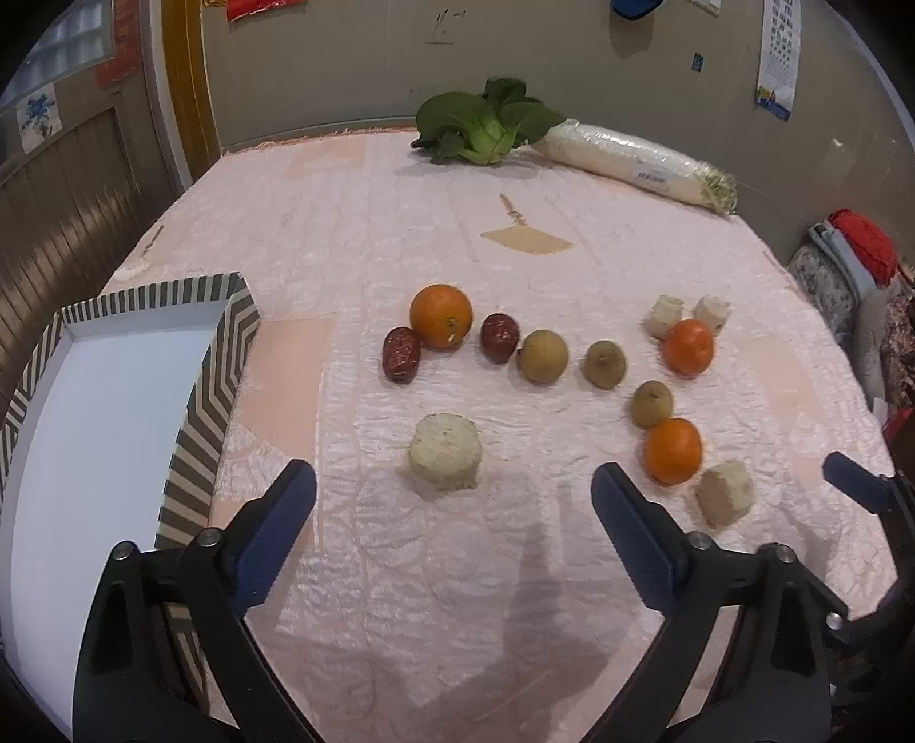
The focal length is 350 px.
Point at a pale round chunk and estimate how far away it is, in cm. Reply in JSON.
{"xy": [446, 460], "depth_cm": 13.7}
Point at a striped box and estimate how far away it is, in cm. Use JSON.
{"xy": [206, 400], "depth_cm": 13.2}
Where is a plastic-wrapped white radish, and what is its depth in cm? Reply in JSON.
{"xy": [635, 160], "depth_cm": 33.8}
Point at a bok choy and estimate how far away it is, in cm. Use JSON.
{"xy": [486, 123], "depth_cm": 32.4}
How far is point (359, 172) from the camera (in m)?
0.339
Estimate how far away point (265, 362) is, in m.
0.179
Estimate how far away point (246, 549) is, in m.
0.066
